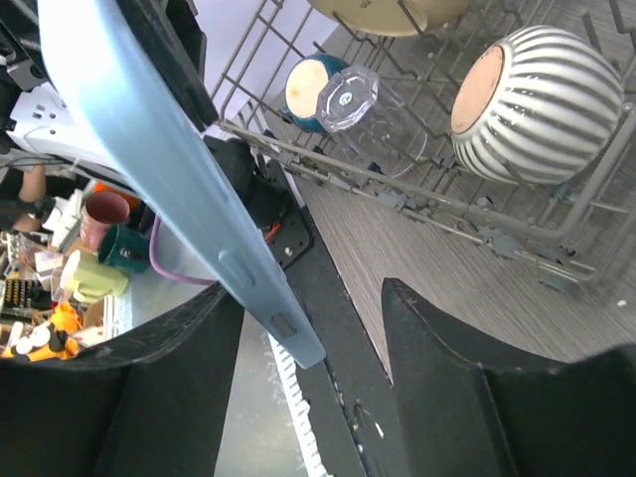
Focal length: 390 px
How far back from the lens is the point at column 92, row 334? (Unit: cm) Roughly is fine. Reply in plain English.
The z-distance from the camera to the point at column 92, row 334 is 249 cm.
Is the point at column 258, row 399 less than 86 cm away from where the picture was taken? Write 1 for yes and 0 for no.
1
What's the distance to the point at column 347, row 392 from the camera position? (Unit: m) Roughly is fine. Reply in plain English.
The point at column 347, row 392 sits 0.40 m from the camera.
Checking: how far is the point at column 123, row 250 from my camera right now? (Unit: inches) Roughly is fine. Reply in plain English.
The range from the camera to the point at column 123, row 250 is 30 in.
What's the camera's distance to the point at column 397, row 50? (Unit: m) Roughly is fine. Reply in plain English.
Looking through the camera, the point at column 397, row 50 is about 0.51 m away.
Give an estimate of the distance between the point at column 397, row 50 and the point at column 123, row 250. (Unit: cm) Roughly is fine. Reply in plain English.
The direct distance between the point at column 397, row 50 and the point at column 123, row 250 works out to 62 cm.
